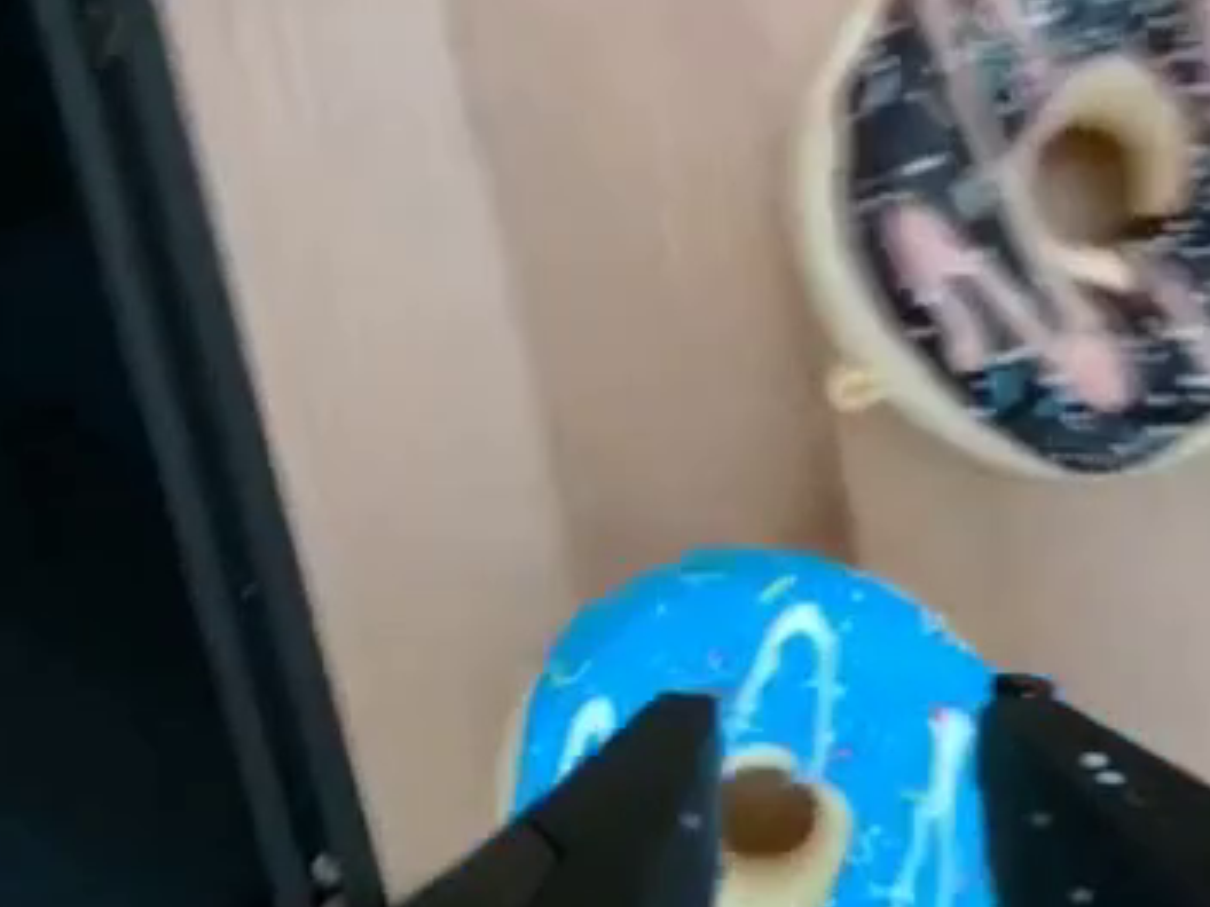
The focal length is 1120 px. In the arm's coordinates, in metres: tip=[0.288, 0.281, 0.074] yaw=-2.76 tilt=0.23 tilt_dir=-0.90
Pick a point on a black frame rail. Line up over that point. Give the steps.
Black frame rail: at (204, 493)
Where the gripper would land: (843, 627)
Offset right in the picture ~ -0.102 m
Offset up in the picture ~ 0.013 m
Picture right, in the arm's axes = (cos(yaw), sin(yaw)) = (cos(-2.76), sin(-2.76)) = (-0.928, -0.372)
Picture up, in the arm's axes = (-sin(yaw), cos(yaw)) = (0.372, -0.928)
Move = offset right * picture right + offset up * picture up = -0.102 * (-0.928, -0.372) + 0.013 * (0.372, -0.928) = (0.099, 0.026) m
New position = tip + move = (0.288, 0.281) + (0.099, 0.026) = (0.387, 0.307) m
Length of the move = sqrt(0.099**2 + 0.026**2) = 0.102 m
Lined up already (within 0.02 m)? 0.102 >= 0.02, so no
